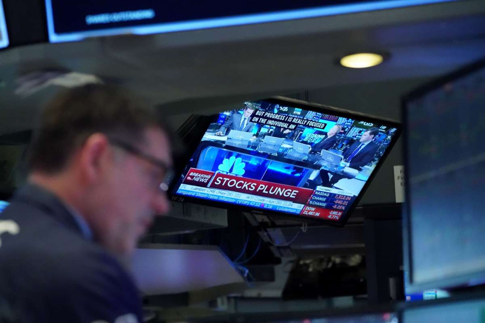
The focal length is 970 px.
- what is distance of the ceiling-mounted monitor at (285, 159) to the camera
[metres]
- 2.904 m
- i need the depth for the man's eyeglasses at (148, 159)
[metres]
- 1.680 m
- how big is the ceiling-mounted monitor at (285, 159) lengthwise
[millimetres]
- 617 mm
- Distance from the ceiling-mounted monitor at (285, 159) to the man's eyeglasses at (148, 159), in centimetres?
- 125.9 cm
